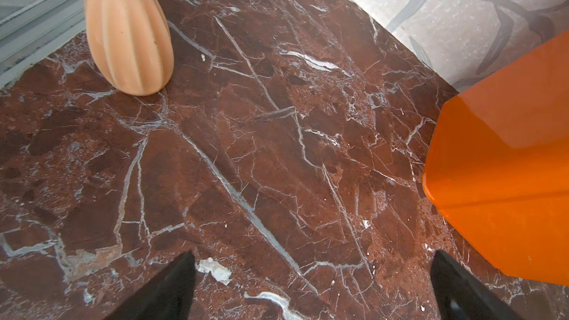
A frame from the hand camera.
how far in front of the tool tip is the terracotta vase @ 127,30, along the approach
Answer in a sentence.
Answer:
The forward distance from the fingertips along the tool axis to the terracotta vase is 11.9 cm.
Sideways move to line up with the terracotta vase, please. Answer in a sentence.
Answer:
For the fingers to line up with the terracotta vase, the hand should shift 12.7 cm left.
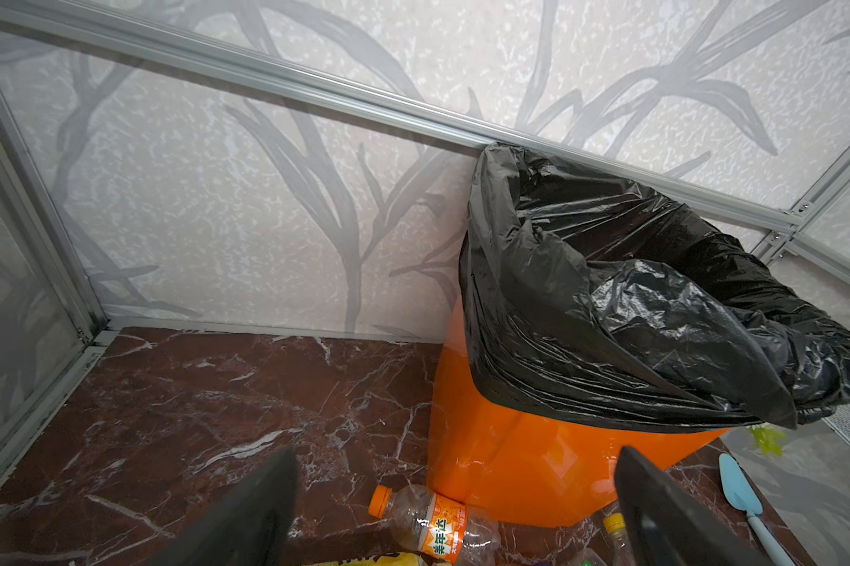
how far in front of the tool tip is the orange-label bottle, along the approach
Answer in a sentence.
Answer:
The forward distance from the fingertips along the tool axis to the orange-label bottle is 16.0 cm.
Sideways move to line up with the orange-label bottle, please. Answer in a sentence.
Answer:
For the fingers to line up with the orange-label bottle, the hand should shift 0.8 cm left.
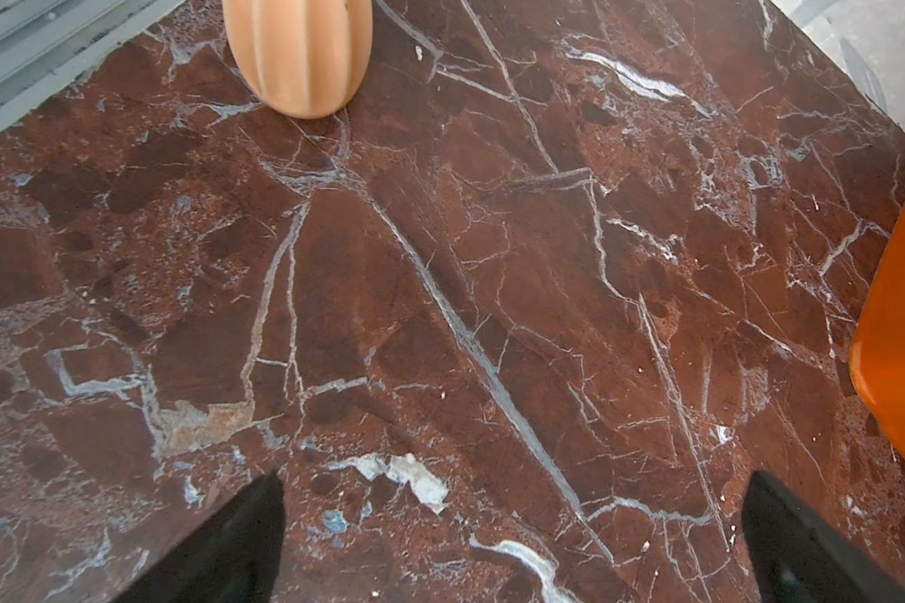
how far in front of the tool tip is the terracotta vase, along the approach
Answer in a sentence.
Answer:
The forward distance from the fingertips along the tool axis to the terracotta vase is 12.2 cm.
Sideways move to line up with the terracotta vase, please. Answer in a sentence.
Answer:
For the fingers to line up with the terracotta vase, the hand should shift 7.4 cm left.
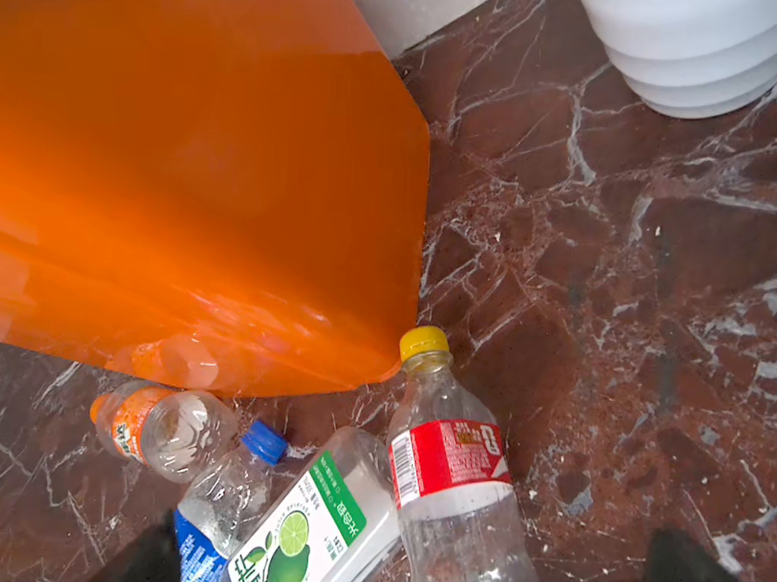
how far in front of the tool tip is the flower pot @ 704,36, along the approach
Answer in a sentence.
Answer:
The forward distance from the fingertips along the tool axis to the flower pot @ 704,36 is 20.2 cm.
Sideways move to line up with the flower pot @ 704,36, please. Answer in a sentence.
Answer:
For the fingers to line up with the flower pot @ 704,36, the hand should shift 14.9 cm right.
